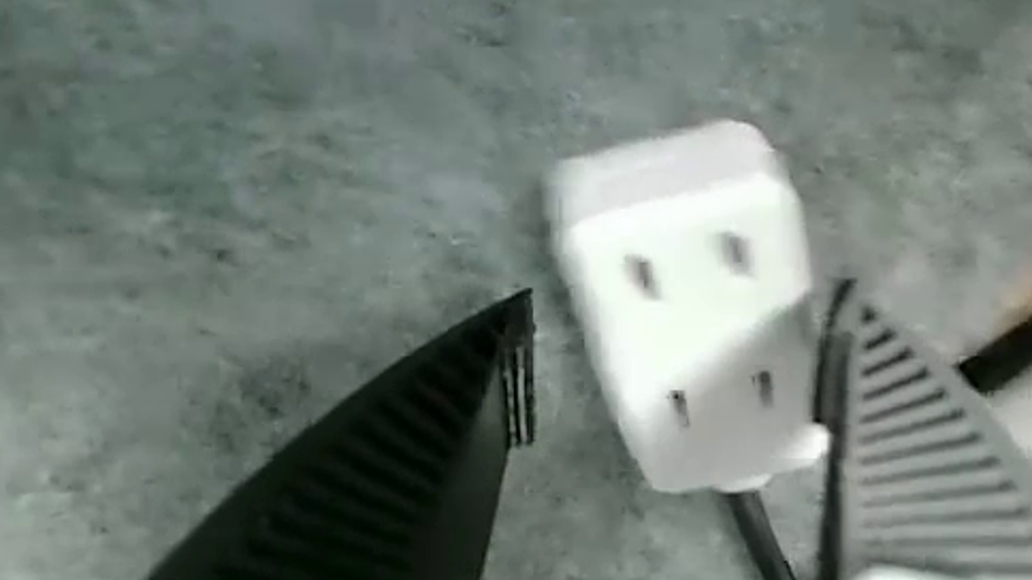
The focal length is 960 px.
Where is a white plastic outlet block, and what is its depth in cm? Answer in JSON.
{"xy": [681, 229], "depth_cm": 11.6}
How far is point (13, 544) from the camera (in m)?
0.16
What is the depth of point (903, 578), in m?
0.08
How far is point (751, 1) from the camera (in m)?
0.12
